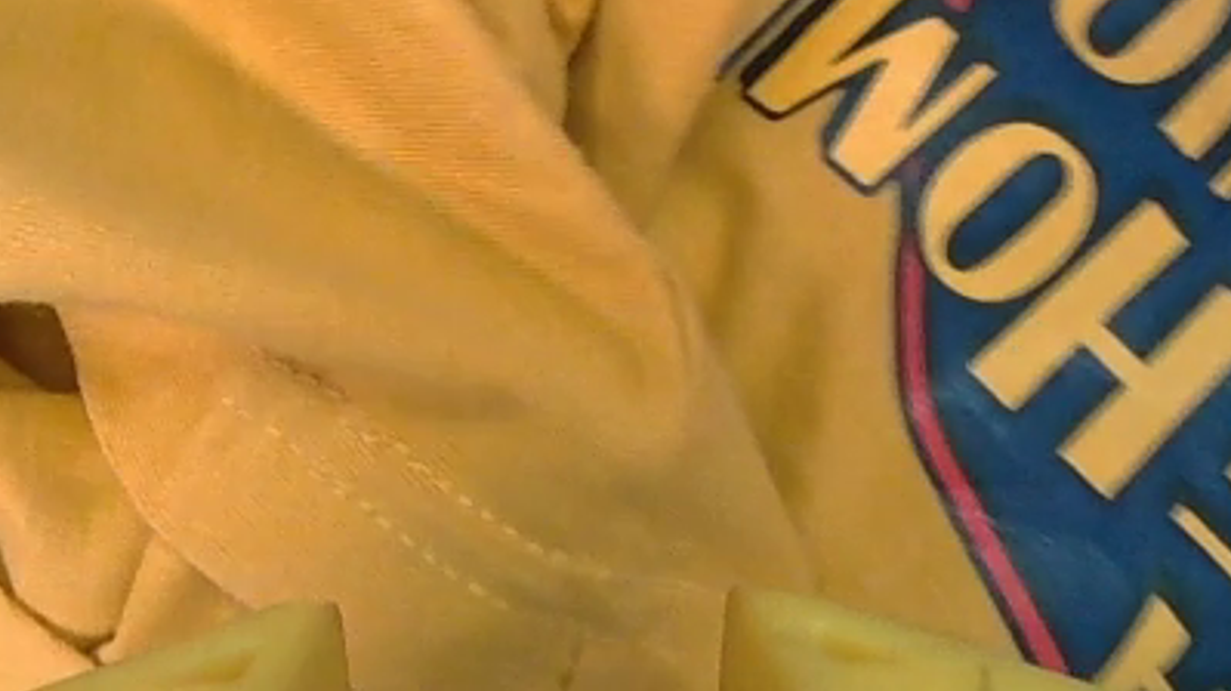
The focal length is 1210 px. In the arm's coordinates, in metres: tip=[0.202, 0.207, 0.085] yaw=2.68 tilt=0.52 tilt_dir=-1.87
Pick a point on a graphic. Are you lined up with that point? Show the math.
Graphic: pixel (1186, 118)
Going straight down, the gripper lands at: (556, 580)
Offset right in the picture ~ 0.075 m
Offset up in the picture ~ 0.047 m
Picture right, in the arm's axes = (cos(yaw), sin(yaw)) = (cos(2.68), sin(2.68)) = (-0.895, 0.445)
Picture up, in the arm's axes = (-sin(yaw), cos(yaw)) = (-0.445, -0.895)
Move = offset right * picture right + offset up * picture up = 0.075 * (-0.895, 0.445) + 0.047 * (-0.445, -0.895) = (-0.088, -0.009) m
New position = tip + move = (0.202, 0.207) + (-0.088, -0.009) = (0.114, 0.198) m
Length of the move = sqrt((-0.088)**2 + (-0.009)**2) = 0.088 m
Lined up (within 0.02 m)? 0.088 >= 0.02, so no
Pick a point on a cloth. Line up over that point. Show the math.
Cloth: pixel (522, 291)
Going straight down, the gripper lands at: (556, 580)
Offset right in the picture ~ -0.003 m
Offset up in the picture ~ 0.028 m
Picture right, in the arm's axes = (cos(yaw), sin(yaw)) = (cos(2.68), sin(2.68)) = (-0.895, 0.445)
Picture up, in the arm's axes = (-sin(yaw), cos(yaw)) = (-0.445, -0.895)
Move = offset right * picture right + offset up * picture up = -0.003 * (-0.895, 0.445) + 0.028 * (-0.445, -0.895) = (-0.010, -0.026) m
New position = tip + move = (0.202, 0.207) + (-0.010, -0.026) = (0.192, 0.181) m
Length of the move = sqrt((-0.010)**2 + (-0.026)**2) = 0.028 m
Lined up to begin with (within 0.02 m)? 0.028 >= 0.02, so no
